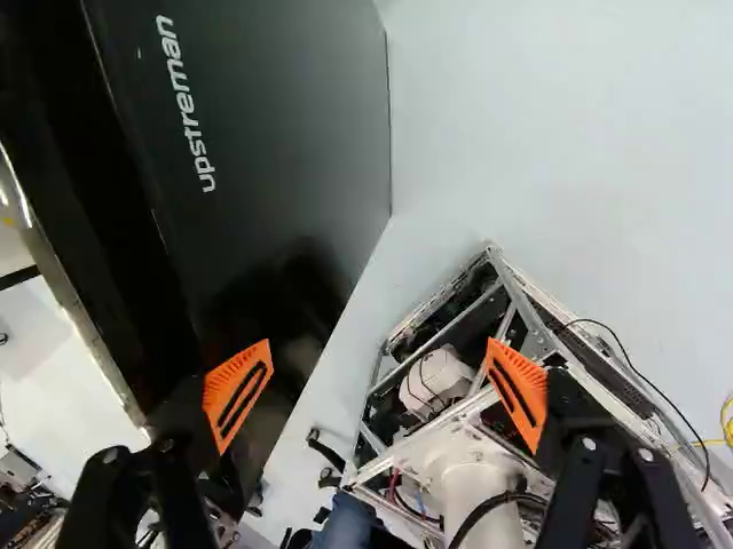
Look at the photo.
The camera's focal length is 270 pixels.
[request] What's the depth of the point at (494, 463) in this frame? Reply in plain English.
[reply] The z-distance from the camera to the point at (494, 463) is 46.4cm.
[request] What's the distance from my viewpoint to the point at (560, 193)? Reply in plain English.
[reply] The point at (560, 193) has a depth from the camera of 77.3cm.
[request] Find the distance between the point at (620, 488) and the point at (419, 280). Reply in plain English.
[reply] distance from the point at (620, 488) to the point at (419, 280) is roughly 86.5cm
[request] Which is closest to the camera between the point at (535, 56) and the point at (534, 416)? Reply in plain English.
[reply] Of the point at (535, 56) and the point at (534, 416), the shallower in depth is the point at (534, 416).
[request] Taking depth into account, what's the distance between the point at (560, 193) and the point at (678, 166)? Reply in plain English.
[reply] The direct distance between the point at (560, 193) and the point at (678, 166) works out to 29.1cm.
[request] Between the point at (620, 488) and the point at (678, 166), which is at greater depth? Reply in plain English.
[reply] Seen from the camera, of the point at (620, 488) and the point at (678, 166) the further one is the point at (678, 166).
